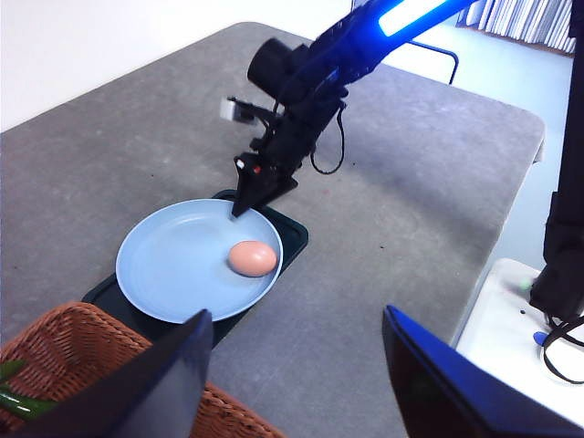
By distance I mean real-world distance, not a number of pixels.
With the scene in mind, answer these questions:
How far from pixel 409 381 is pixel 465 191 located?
2.121 ft

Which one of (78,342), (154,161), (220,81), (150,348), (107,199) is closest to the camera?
(150,348)

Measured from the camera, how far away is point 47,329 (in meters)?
0.410

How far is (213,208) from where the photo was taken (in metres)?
0.590

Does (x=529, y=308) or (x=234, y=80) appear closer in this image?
(x=529, y=308)

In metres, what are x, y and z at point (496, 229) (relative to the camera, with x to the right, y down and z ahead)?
(0.293, 0.017, 0.633)

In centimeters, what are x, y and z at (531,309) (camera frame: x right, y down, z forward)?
(28.7, 11.5, 52.6)

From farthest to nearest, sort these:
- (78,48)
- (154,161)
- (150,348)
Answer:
(78,48), (154,161), (150,348)

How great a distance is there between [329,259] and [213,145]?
31.7 cm

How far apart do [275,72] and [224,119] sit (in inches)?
13.28

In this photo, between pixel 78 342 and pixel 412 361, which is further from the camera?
pixel 78 342

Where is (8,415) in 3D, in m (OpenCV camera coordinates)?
(-0.271, 0.181, 0.378)

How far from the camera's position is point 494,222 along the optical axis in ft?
2.113

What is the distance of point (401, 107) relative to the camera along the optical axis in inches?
34.38

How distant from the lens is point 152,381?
0.083 meters

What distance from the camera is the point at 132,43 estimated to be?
883 mm

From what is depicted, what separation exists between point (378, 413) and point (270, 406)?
0.111 m

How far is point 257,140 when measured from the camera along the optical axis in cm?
54.1

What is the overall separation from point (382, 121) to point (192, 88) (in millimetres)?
402

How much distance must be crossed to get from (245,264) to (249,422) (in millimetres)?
201

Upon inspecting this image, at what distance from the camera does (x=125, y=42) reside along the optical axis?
86.7 centimetres

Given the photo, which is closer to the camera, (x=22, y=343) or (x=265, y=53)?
(x=22, y=343)

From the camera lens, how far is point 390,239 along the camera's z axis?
0.604 metres
